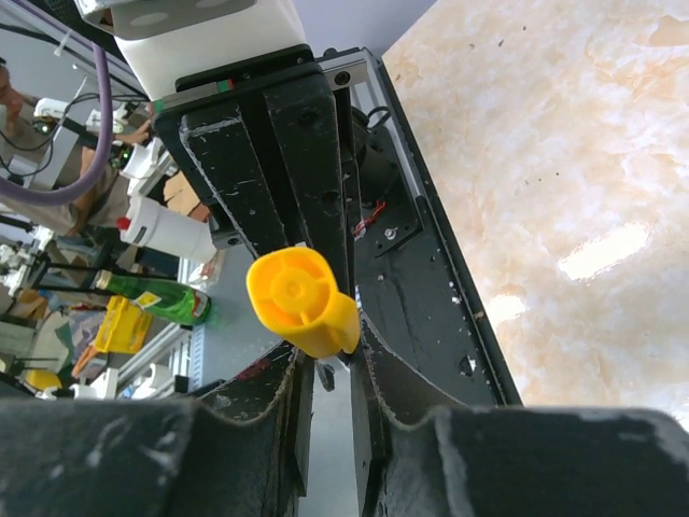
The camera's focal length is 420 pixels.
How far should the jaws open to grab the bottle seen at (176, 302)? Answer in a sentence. The real width of the bottle seen at (176, 302) is roughly 5.7cm.
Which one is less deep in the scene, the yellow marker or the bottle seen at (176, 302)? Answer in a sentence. Depth-wise, of the yellow marker and the bottle seen at (176, 302), the nearer is the yellow marker.
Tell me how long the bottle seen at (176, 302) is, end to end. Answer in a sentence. The object referred to as the bottle seen at (176, 302) is roughly 18.7cm long.
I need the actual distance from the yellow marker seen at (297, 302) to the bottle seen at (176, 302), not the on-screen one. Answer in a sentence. Going straight from the yellow marker seen at (297, 302) to the bottle seen at (176, 302) covers 68.9cm.
